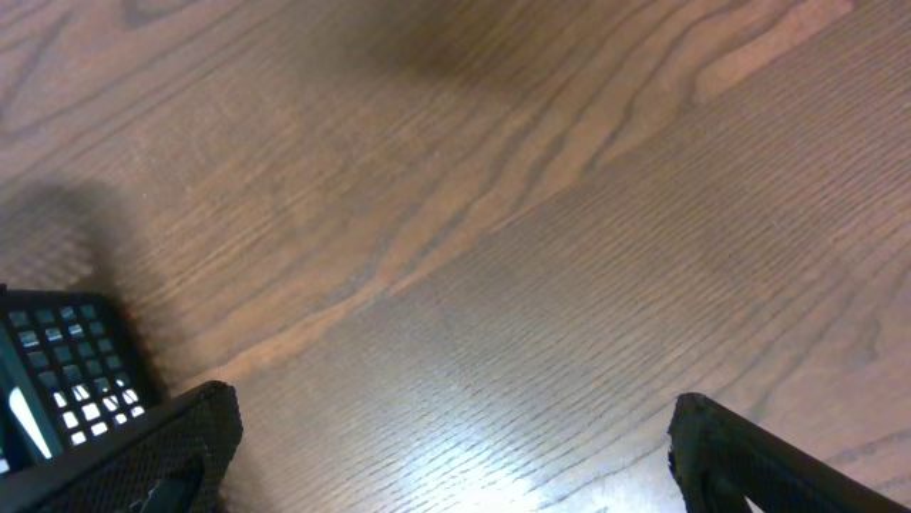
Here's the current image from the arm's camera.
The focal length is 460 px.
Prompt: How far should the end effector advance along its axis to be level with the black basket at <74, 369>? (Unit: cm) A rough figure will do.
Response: roughly 14 cm

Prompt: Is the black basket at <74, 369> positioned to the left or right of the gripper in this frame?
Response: left

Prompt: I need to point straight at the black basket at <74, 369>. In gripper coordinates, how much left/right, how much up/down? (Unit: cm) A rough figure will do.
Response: 22 cm to the left, 10 cm down

